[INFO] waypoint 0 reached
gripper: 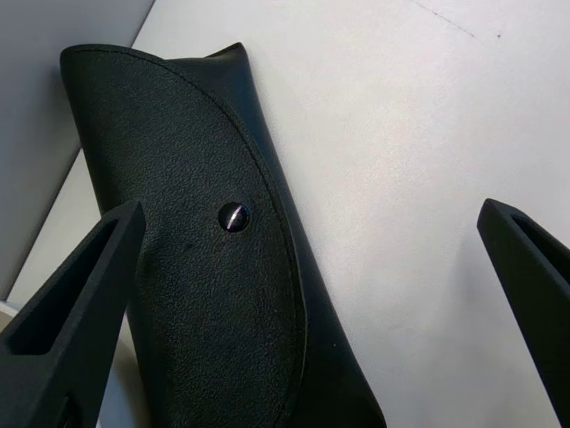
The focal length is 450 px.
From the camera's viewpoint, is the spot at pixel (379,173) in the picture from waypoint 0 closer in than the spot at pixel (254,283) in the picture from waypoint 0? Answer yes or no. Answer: No
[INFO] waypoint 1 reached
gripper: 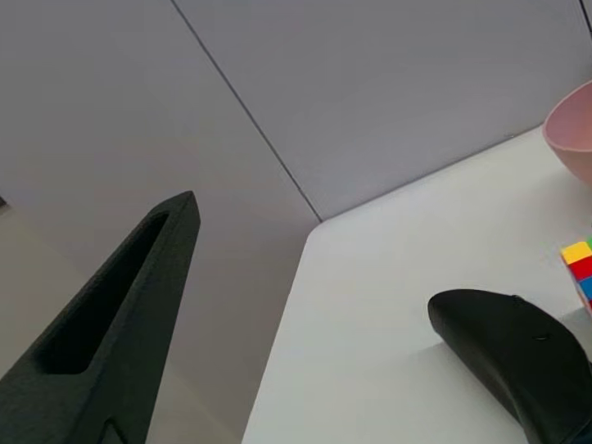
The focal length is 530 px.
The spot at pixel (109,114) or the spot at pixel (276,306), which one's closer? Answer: The spot at pixel (109,114)
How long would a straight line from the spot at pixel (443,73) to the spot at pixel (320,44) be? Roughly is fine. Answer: 15 centimetres
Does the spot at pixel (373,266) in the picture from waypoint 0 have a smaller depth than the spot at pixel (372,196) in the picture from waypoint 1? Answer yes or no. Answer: Yes
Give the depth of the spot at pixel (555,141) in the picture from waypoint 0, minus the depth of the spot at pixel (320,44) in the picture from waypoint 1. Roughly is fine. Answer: -45 centimetres
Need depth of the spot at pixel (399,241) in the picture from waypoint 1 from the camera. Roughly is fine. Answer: 58 centimetres
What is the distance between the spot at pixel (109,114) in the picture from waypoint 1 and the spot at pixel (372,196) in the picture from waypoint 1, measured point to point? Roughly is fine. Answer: 36 centimetres
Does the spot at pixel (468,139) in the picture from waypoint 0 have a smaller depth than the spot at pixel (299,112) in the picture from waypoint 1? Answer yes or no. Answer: Yes
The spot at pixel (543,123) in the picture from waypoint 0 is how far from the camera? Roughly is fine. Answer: 17 centimetres
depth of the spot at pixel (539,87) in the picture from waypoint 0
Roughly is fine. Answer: 17 centimetres
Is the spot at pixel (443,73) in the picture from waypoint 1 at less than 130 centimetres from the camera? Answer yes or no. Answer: Yes
